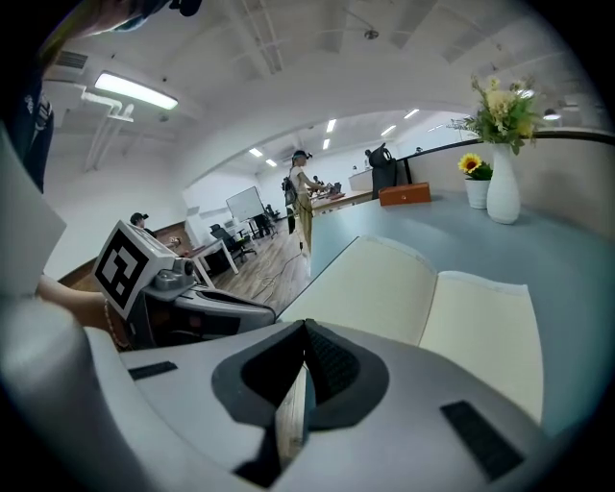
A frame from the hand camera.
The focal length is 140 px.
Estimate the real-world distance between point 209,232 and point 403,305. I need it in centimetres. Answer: 406.8 centimetres
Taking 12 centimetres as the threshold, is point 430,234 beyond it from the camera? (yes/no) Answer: yes
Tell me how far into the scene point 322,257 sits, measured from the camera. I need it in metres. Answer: 0.382 metres
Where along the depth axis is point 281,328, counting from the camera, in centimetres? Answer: 9.4 centimetres
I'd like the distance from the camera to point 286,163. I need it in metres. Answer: 4.483 metres
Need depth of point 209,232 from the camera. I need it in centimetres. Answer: 325.8 centimetres
